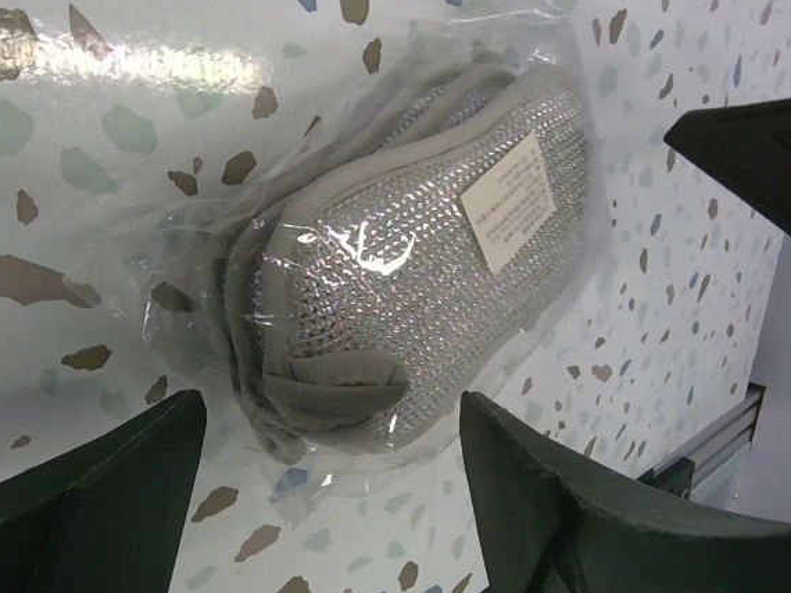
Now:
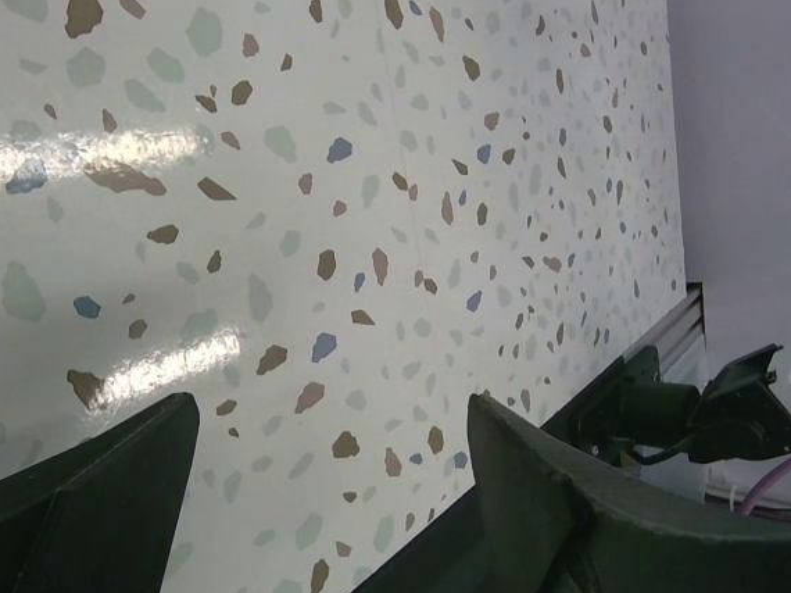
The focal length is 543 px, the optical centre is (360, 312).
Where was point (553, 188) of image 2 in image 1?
[627, 285]
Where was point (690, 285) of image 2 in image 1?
[752, 387]
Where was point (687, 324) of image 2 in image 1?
[735, 430]
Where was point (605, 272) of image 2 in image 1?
[661, 379]
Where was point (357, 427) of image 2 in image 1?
[312, 570]
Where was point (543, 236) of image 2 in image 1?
[599, 342]
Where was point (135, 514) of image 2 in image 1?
on the gripper
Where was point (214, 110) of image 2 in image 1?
[193, 192]
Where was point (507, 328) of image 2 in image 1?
hidden
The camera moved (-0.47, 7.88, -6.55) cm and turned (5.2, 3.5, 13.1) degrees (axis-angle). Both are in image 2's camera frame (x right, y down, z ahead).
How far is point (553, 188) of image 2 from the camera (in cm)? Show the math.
In image 1: (627, 285)
Lens distortion: small
With the camera's turn undone = (627, 285) rotated by (-5.2, -3.5, -13.1) degrees = (579, 280)
Parallax in y = 280 - 188 = 92 px
Pixels from centre = 280 - 312 = -32 px
Depth = (focal length · move down - pixels from centre · move ahead) / parallax = (543 · 7.88 - (-32) · (-6.55)) / 92 = (4278.84 - 209.6) / 92 = 4069.24 / 92 = 44.2 cm
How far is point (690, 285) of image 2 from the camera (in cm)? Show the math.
In image 1: (752, 387)
Lens distortion: small
With the camera's turn undone = (752, 387) rotated by (-5.2, -3.5, -13.1) degrees = (719, 348)
Parallax in y = 348 - 285 = 63 px
Pixels from centre = 348 - 312 = 36 px
Depth = (focal length · move down - pixels from centre · move ahead) / parallax = (543 · 7.88 - 36 · (-6.55)) / 63 = (4278.84 - (-235.8)) / 63 = 4514.64 / 63 = 71.7 cm
